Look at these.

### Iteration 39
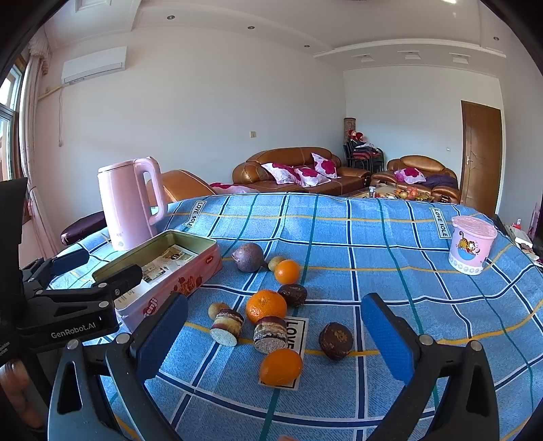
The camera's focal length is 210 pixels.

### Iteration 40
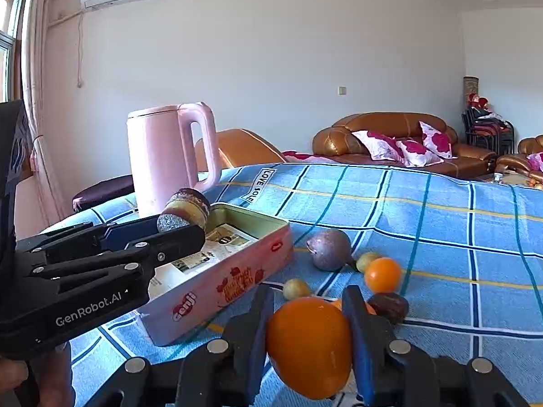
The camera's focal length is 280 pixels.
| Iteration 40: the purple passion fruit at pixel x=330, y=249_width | 5cm |
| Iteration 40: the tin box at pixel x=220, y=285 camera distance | 25cm |
